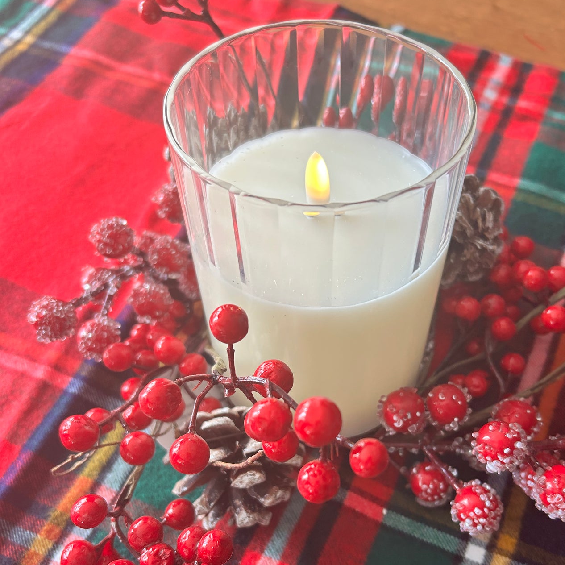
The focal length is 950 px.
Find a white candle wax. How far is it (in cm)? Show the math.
Position in the image: (328, 264)
Edges: (287, 130), (375, 421)
Apparent span = √((375 - 287)² + (421 - 130)²) = 304 px
Actual span ≈ 8.4 cm
Depth = focal length · actual span / apparent span = 950 · 8.4 / 304 = 26.2 cm
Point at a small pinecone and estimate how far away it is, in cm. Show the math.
Position in the image: (238, 481)
Edges: (202, 414), (264, 522)
Apparent span = √((264 - 202)² + (522 - 414)²) = 125 px
Actual span ≈ 3.5 cm
Depth = focal length · actual span / apparent span = 950 · 3.5 / 125 = 26.6 cm
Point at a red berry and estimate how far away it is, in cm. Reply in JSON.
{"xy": [562, 492], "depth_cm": 24.9}
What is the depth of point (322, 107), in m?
0.33
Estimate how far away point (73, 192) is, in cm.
37.8
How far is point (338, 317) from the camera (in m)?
0.26
